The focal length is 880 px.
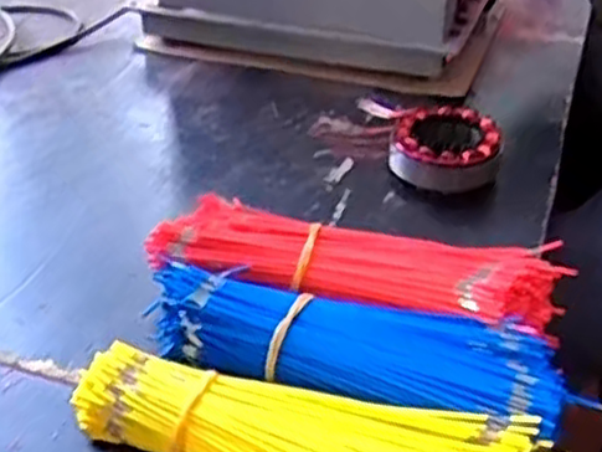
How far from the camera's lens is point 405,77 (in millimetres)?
847

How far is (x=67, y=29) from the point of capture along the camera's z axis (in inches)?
38.06

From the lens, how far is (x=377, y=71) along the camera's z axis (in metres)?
0.857

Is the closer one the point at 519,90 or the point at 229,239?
the point at 229,239

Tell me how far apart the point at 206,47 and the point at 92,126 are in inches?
6.79

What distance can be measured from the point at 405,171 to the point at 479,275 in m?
0.161

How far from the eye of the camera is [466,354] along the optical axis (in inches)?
19.95

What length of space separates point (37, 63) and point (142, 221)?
0.973ft

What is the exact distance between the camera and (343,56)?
86.8cm

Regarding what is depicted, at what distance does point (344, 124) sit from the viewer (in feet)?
2.581

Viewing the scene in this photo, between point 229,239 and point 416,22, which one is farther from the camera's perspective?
point 416,22

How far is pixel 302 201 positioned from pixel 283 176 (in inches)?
1.38

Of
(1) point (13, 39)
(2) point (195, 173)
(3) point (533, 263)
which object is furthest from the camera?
(1) point (13, 39)

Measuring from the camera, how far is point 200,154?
750mm

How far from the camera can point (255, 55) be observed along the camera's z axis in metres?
0.907

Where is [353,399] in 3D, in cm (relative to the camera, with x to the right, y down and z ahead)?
(2.9, 9.6, 48.9)

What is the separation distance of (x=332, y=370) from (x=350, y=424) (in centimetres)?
4.0

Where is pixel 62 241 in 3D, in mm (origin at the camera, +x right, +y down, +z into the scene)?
(-179, 12, 658)

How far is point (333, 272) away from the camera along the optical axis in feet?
1.866

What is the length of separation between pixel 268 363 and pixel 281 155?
10.88 inches

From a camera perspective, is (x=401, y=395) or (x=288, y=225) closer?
(x=401, y=395)

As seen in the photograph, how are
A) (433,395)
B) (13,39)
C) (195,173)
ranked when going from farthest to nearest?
(13,39), (195,173), (433,395)

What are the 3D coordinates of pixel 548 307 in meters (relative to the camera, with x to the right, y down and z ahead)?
(0.158, 0.052, 0.572)
